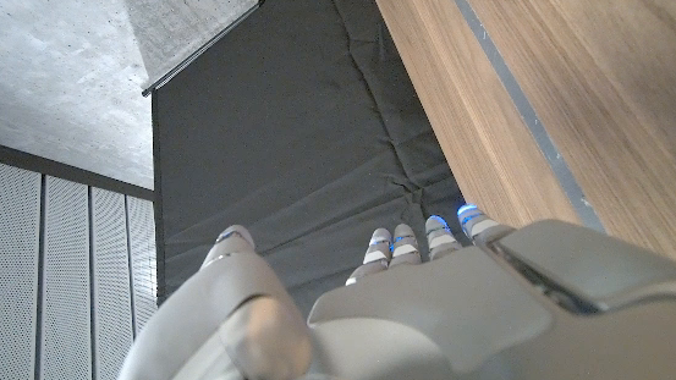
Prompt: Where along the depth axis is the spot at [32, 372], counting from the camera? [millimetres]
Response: 959 mm

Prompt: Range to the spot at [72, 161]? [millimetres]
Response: 1305 mm

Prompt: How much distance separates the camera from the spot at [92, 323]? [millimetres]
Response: 1197 mm

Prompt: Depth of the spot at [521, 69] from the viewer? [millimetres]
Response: 219 mm

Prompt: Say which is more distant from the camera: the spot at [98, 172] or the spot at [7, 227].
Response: the spot at [98, 172]

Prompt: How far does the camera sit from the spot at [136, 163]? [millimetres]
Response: 1470 mm

